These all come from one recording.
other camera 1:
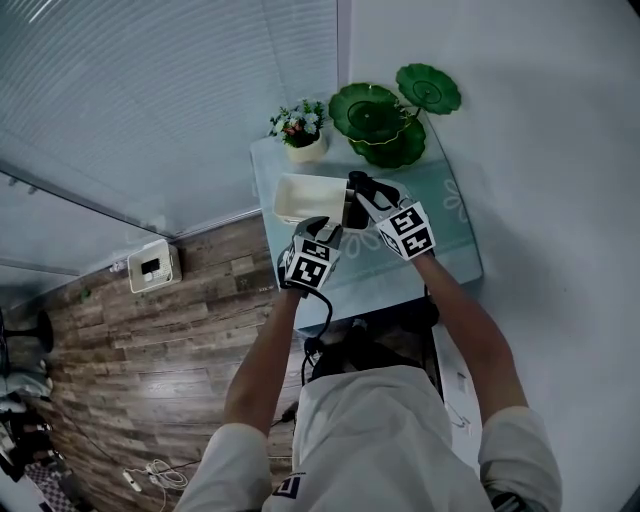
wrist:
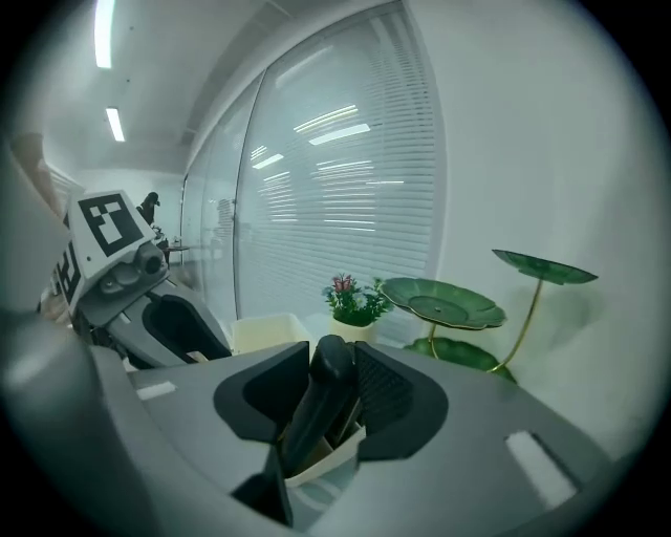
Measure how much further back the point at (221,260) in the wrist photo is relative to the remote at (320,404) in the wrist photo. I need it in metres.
Depth-wise, the point at (221,260) in the wrist photo exceeds the remote at (320,404) in the wrist photo by 1.017 m.
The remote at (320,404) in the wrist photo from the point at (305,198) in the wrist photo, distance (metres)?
The point at (305,198) in the wrist photo lies at a distance from the remote at (320,404) in the wrist photo of about 0.603 m.
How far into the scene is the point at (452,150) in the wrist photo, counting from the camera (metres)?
From where the picture was taken, the point at (452,150) in the wrist photo is about 0.274 m away.
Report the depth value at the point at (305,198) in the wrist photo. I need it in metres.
From where the picture was taken, the point at (305,198) in the wrist photo is about 0.569 m away.
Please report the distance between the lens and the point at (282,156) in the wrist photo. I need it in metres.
By my estimate, the point at (282,156) in the wrist photo is 0.624 m from the camera.
